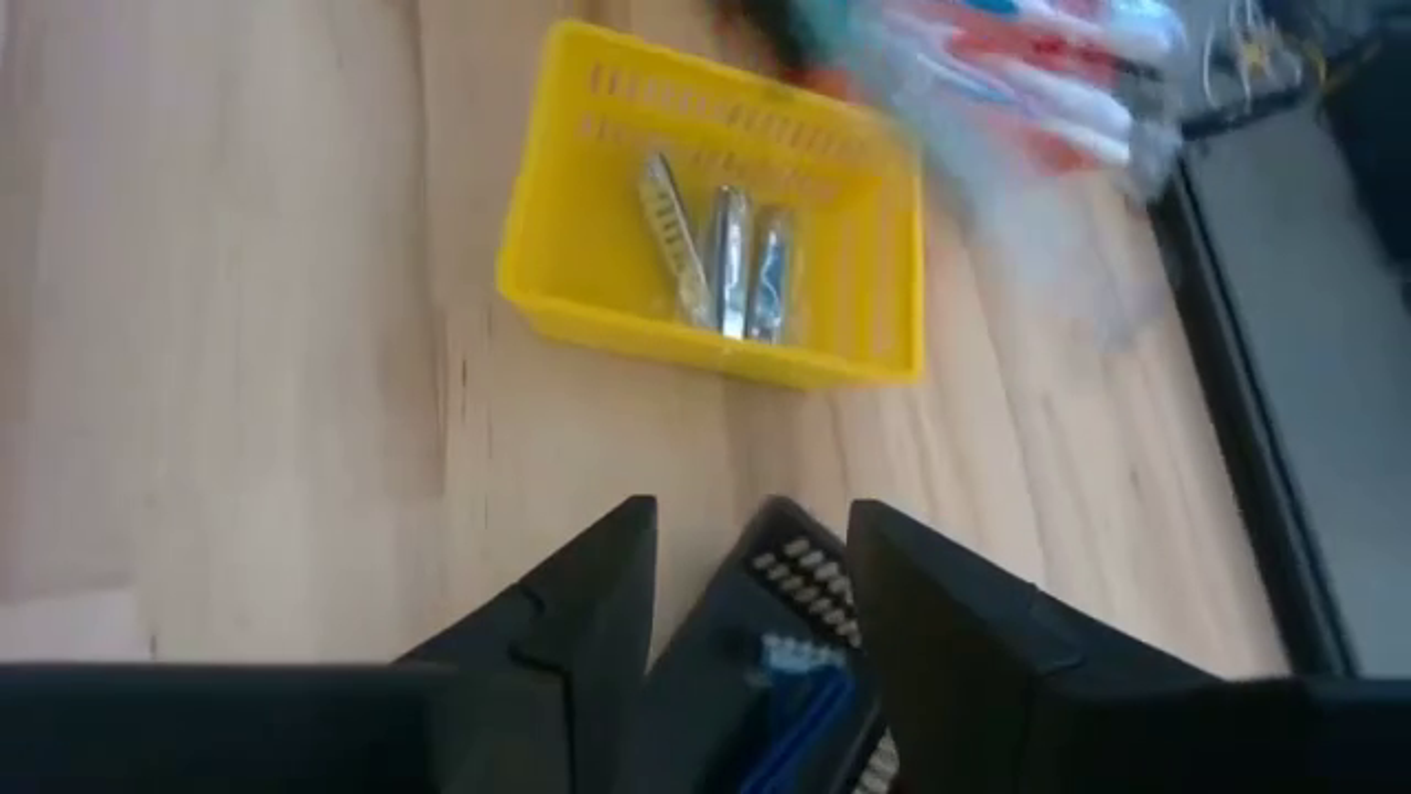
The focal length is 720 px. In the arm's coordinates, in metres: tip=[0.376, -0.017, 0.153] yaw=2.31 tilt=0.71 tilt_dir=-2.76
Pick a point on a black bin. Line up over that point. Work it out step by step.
Black bin: at (772, 585)
Going straight down, the gripper lands at: (597, 580)
Offset right in the image ≈ 0.065 m
Offset up in the image ≈ -0.001 m
Image right, in the arm's axes = (cos(yaw), sin(yaw)) = (cos(2.31), sin(2.31)) = (-0.674, 0.739)
Image up, in the arm's axes = (-sin(yaw), cos(yaw)) = (-0.739, -0.674)
Move = offset right × image right + offset up × image up = 0.065 × (-0.674, 0.739) + (-0.001) × (-0.739, -0.674) = (-0.043, 0.049) m
Goal = tip + move = (0.376, -0.017) + (-0.043, 0.049) = (0.333, 0.032) m
Length of the move = √((-0.043)² + 0.049²) = 0.065 m
Lined up before moving (within 0.02 m)? 0.065 ≥ 0.02, so no
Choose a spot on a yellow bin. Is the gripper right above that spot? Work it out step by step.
Yellow bin: at (552, 276)
Going straight down, the gripper lands at: (597, 580)
Offset right in the image ≈ -0.023 m
Offset up in the image ≈ 0.117 m
Image right, in the arm's axes = (cos(yaw), sin(yaw)) = (cos(2.31), sin(2.31)) = (-0.674, 0.739)
Image up, in the arm's axes = (-sin(yaw), cos(yaw)) = (-0.739, -0.674)
Move = offset right × image right + offset up × image up = -0.023 × (-0.674, 0.739) + 0.117 × (-0.739, -0.674) = (-0.071, -0.096) m
Goal = tip + move = (0.376, -0.017) + (-0.071, -0.096) = (0.305, -0.113) m
Length of the move = √((-0.071)² + (-0.096)²) = 0.119 m
Lined up (within 0.02 m)? 0.119 ≥ 0.02, so no
